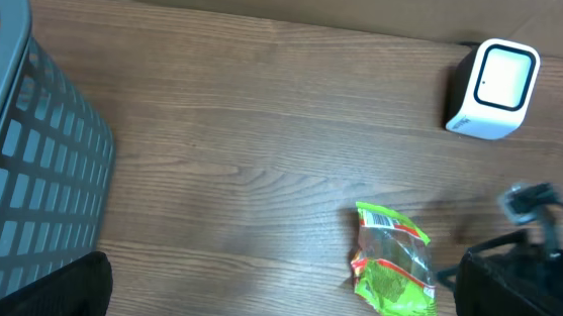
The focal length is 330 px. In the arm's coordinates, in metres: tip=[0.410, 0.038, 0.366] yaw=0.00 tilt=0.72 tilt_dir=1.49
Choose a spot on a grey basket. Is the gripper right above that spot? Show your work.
Grey basket: at (33, 140)
Spot straight below the gripper: (258, 249)
Error right in the image ≈ -0.194 m
Error up in the image ≈ 0.089 m
Image right, in the arm's axes = (cos(yaw), sin(yaw)) = (cos(0.00), sin(0.00)) = (1.000, 0.000)
Image up, in the arm's axes = (-sin(yaw), cos(yaw)) = (0.000, 1.000)
Move = error right · image right + error up · image up = -0.194 · (1.000, 0.000) + 0.089 · (0.000, 1.000) = (-0.194, 0.089) m
Goal = tip + move = (0.410, 0.038) + (-0.194, 0.089) = (0.216, 0.127) m
Distance to move = √((-0.194)² + 0.089²) = 0.213 m
Lined up (within 0.02 m)? 0.213 ≥ 0.02, so no
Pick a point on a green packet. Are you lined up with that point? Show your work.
Green packet: at (391, 261)
Spot straight below the gripper: (258, 249)
Error right in the image ≈ 0.171 m
Error up in the image ≈ -0.013 m
Image right, in the arm's axes = (cos(yaw), sin(yaw)) = (cos(0.00), sin(0.00)) = (1.000, 0.000)
Image up, in the arm's axes = (-sin(yaw), cos(yaw)) = (0.000, 1.000)
Move = error right · image right + error up · image up = 0.171 · (1.000, 0.000) + (-0.013) · (0.000, 1.000) = (0.171, -0.013) m
Goal = tip + move = (0.410, 0.038) + (0.171, -0.013) = (0.581, 0.025) m
Distance to move = √(0.171² + (-0.013)²) = 0.171 m
Lined up (within 0.02 m)? 0.171 ≥ 0.02, so no
